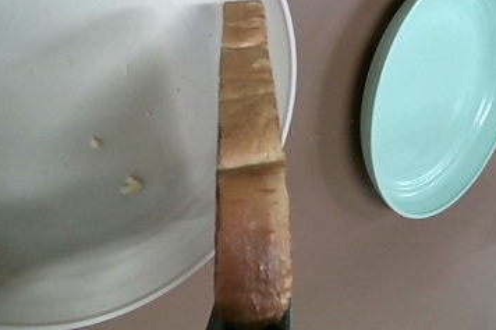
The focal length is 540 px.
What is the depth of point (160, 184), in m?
0.278
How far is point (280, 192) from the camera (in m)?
0.132
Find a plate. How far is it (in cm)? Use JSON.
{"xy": [28, 18], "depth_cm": 21.5}
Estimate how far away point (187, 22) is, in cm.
26.2
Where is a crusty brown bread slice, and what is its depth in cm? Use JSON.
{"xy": [251, 268], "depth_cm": 12.6}
